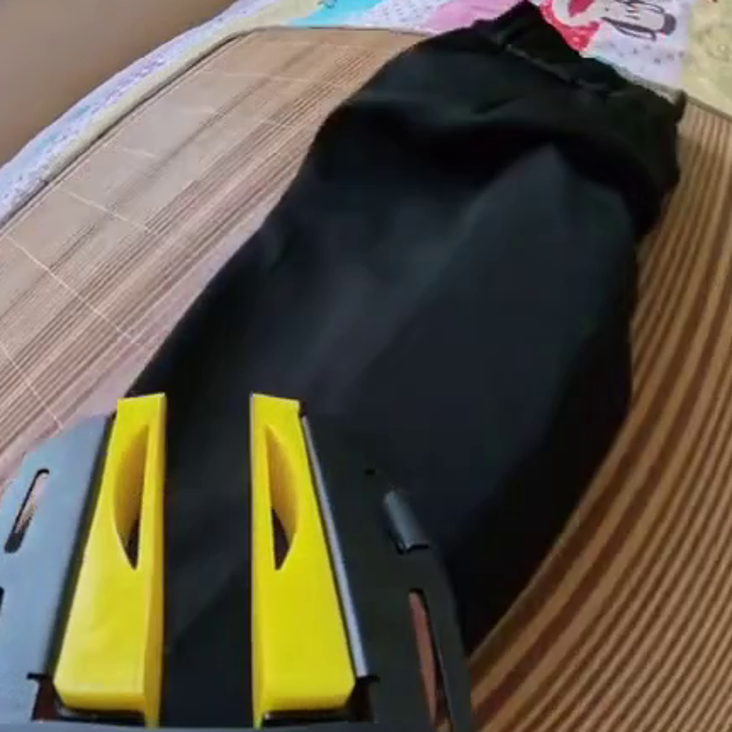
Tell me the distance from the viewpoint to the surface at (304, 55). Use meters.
approximately 0.559m
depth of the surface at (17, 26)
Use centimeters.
approximately 85.9cm
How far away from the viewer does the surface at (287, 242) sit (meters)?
approximately 0.320m
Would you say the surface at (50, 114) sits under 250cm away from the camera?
yes
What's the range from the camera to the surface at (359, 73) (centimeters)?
approximately 49.6cm
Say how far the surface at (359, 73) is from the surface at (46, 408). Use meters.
approximately 0.478m
